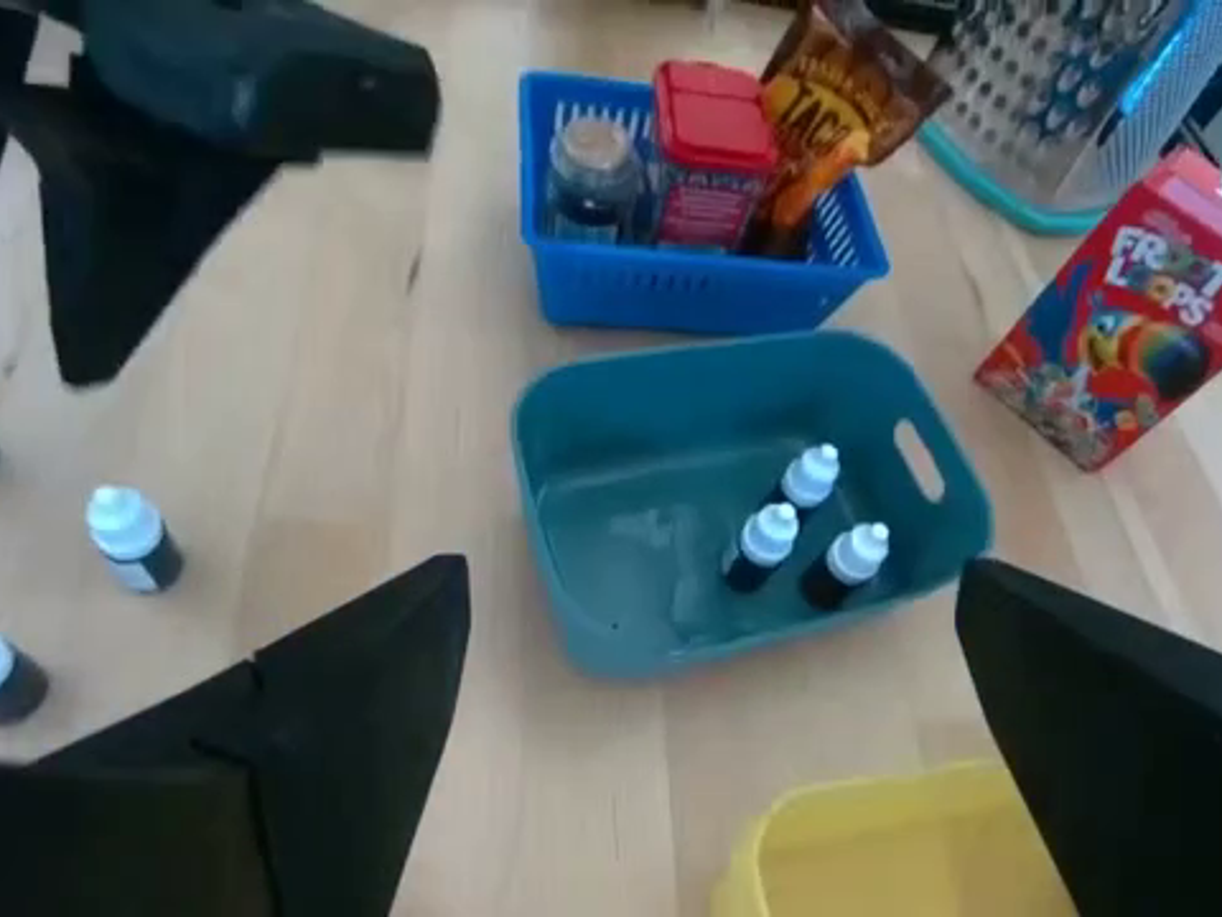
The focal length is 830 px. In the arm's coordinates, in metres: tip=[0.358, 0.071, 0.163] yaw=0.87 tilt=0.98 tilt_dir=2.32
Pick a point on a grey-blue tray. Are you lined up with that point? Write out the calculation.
Grey-blue tray: at (701, 546)
Spot straight below the gripper: (576, 844)
Gap right in the image ≈ 0.043 m
Gap up in the image ≈ 0.107 m
Image right, in the arm's axes = (cos(yaw), sin(yaw)) = (cos(0.87), sin(0.87)) = (0.645, 0.764)
Image up, in the arm's axes = (-sin(yaw), cos(yaw)) = (-0.764, 0.645)
Move = gap right · image right + gap up · image up = 0.043 · (0.645, 0.764) + 0.107 · (-0.764, 0.645) = (-0.054, 0.102) m
Goal = tip + move = (0.358, 0.071) + (-0.054, 0.102) = (0.304, 0.173) m
Distance to move = √((-0.054)² + 0.102²) = 0.115 m
Lined up (within 0.02 m)? 0.115 ≥ 0.02, so no
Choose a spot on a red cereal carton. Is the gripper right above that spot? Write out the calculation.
Red cereal carton: at (1157, 306)
Spot straight below the gripper: (576, 844)
Gap right in the image ≈ 0.212 m
Gap up in the image ≈ 0.186 m
Image right, in the arm's axes = (cos(yaw), sin(yaw)) = (cos(0.87), sin(0.87)) = (0.645, 0.764)
Image up, in the arm's axes = (-sin(yaw), cos(yaw)) = (-0.764, 0.645)
Move = gap right · image right + gap up · image up = 0.212 · (0.645, 0.764) + 0.186 · (-0.764, 0.645) = (-0.005, 0.282) m
Goal = tip + move = (0.358, 0.071) + (-0.005, 0.282) = (0.353, 0.353) m
Distance to move = √((-0.005)² + 0.282²) = 0.282 m
Lined up (within 0.02 m)? 0.282 ≥ 0.02, so no
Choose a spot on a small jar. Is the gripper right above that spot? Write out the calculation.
Small jar: at (591, 174)
Spot straight below the gripper: (576, 844)
Gap right in the image ≈ -0.011 m
Gap up in the image ≈ 0.244 m
Image right, in the arm's axes = (cos(yaw), sin(yaw)) = (cos(0.87), sin(0.87)) = (0.645, 0.764)
Image up, in the arm's axes = (-sin(yaw), cos(yaw)) = (-0.764, 0.645)
Move = gap right · image right + gap up · image up = -0.011 · (0.645, 0.764) + 0.244 · (-0.764, 0.645) = (-0.194, 0.149) m
Goal = tip + move = (0.358, 0.071) + (-0.194, 0.149) = (0.164, 0.220) m
Distance to move = √((-0.194)² + 0.149²) = 0.245 m
Lined up (within 0.02 m)? 0.245 ≥ 0.02, so no
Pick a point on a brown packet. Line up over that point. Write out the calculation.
Brown packet: at (833, 105)
Spot straight below the gripper: (576, 844)
Gap right in the image ≈ 0.086 m
Gap up in the image ≈ 0.273 m
Image right, in the arm's axes = (cos(yaw), sin(yaw)) = (cos(0.87), sin(0.87)) = (0.645, 0.764)
Image up, in the arm's axes = (-sin(yaw), cos(yaw)) = (-0.764, 0.645)
Move = gap right · image right + gap up · image up = 0.086 · (0.645, 0.764) + 0.273 · (-0.764, 0.645) = (-0.153, 0.242) m
Goal = tip + move = (0.358, 0.071) + (-0.153, 0.242) = (0.205, 0.313) m
Distance to move = √((-0.153)² + 0.242²) = 0.286 m
Lined up before moving (within 0.02 m)? 0.286 ≥ 0.02, so no
